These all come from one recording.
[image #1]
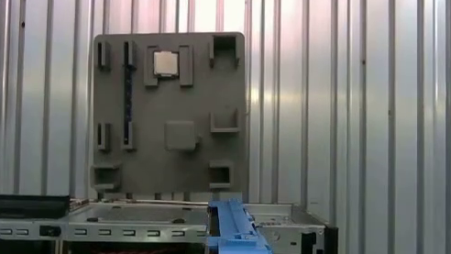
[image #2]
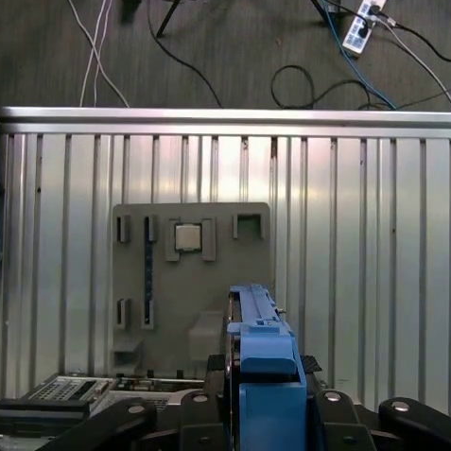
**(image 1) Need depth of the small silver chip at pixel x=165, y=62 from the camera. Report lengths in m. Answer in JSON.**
{"estimate_m": 0.488}

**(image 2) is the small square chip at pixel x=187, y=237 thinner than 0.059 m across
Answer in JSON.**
{"estimate": true}

